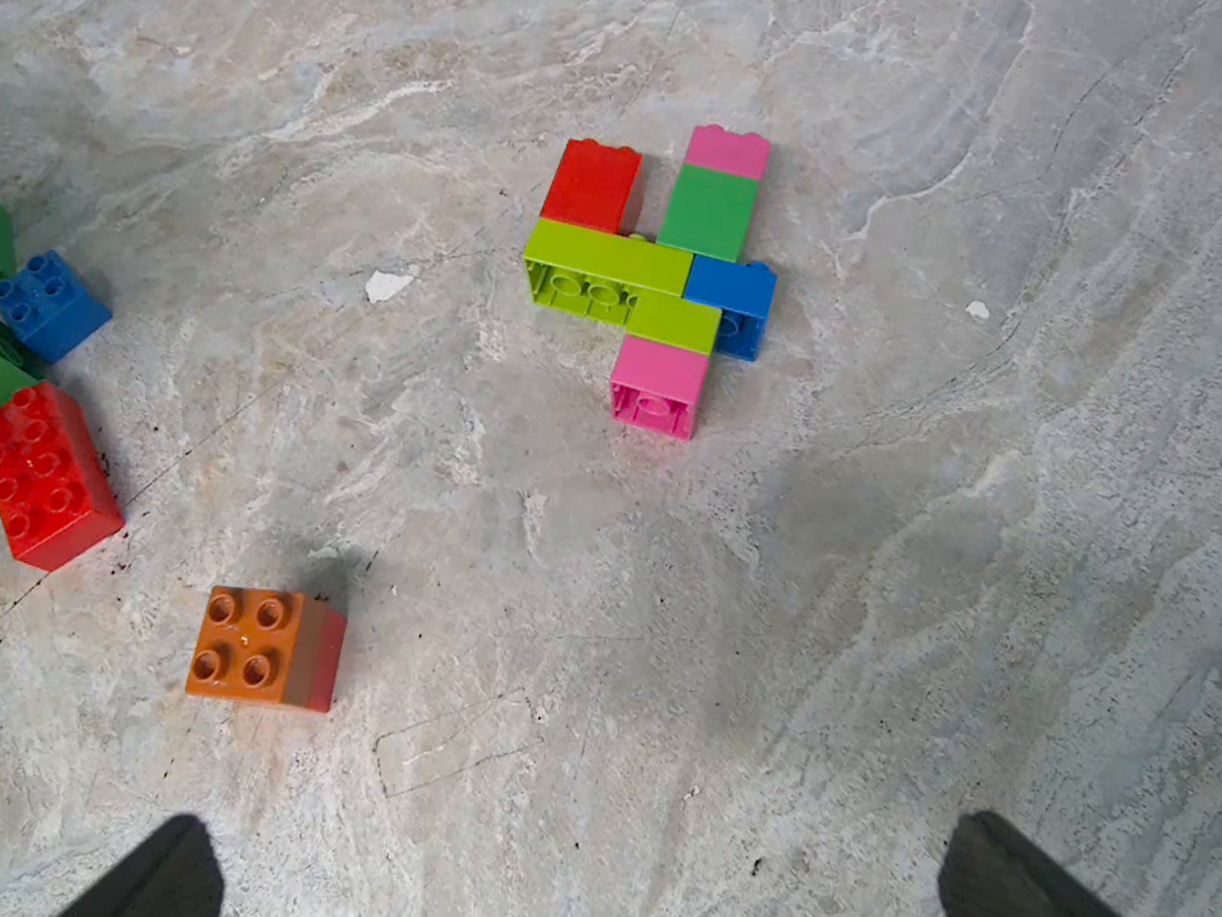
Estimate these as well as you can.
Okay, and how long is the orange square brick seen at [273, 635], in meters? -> About 0.046 m.
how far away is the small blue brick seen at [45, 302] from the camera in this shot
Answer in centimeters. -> About 31.6 cm.
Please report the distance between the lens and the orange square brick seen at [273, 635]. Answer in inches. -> About 9.1 in.
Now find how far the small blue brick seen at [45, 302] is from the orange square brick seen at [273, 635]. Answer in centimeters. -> About 18.9 cm.
